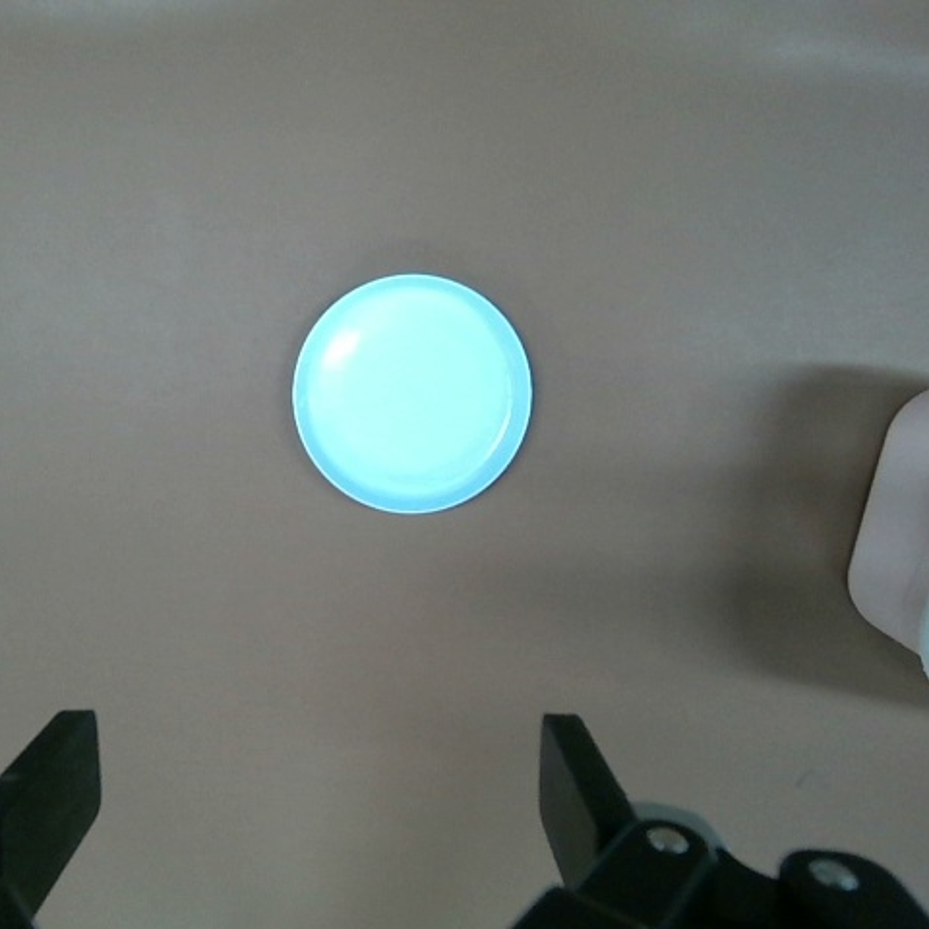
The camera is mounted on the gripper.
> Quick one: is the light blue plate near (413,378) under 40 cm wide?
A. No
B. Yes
B.
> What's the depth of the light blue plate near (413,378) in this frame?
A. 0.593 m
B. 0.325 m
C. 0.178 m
A.
